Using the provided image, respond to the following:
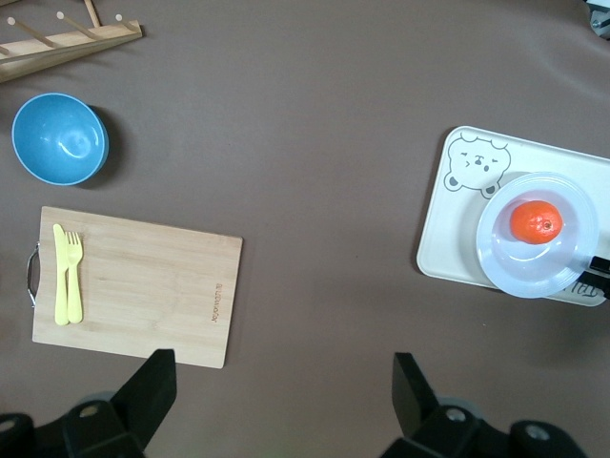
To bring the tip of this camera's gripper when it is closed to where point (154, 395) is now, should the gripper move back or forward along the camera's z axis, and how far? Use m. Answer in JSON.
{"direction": "back", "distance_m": 0.034}

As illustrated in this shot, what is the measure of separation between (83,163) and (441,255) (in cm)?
62.5

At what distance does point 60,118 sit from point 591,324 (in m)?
1.005

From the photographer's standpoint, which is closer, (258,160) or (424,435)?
(424,435)

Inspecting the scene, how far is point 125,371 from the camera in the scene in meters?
0.660

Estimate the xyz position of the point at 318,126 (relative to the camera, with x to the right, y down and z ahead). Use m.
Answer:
(0.018, -0.179, 0.619)

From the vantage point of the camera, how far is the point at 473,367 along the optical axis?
0.698 metres

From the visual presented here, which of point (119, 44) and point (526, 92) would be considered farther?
point (526, 92)

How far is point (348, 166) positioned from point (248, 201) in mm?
181

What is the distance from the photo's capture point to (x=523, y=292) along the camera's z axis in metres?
0.666

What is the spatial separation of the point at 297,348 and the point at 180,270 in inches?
9.90

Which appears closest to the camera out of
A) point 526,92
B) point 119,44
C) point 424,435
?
point 424,435

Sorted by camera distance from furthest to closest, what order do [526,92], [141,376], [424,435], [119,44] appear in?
[526,92], [119,44], [141,376], [424,435]

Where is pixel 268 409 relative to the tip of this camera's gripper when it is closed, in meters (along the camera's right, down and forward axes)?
(-0.064, 0.268, 0.525)

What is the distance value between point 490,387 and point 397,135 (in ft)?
1.678

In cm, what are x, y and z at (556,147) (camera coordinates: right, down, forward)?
(43.8, -15.1, 64.7)

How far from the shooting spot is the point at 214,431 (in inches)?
27.13

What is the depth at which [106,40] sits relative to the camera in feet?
1.844

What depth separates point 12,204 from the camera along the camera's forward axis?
610 millimetres

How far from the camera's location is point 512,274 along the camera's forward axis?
0.671m

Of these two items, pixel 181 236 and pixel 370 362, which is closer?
pixel 181 236

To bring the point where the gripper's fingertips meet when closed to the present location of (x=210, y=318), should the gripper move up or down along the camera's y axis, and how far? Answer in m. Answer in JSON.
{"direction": "down", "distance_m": 0.086}

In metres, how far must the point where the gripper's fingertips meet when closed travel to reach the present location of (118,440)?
0.086

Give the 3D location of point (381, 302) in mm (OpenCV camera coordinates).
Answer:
(134, 126, 670)

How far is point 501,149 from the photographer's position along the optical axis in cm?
63.9

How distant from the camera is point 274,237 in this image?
2.105ft

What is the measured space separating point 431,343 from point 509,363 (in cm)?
16.2
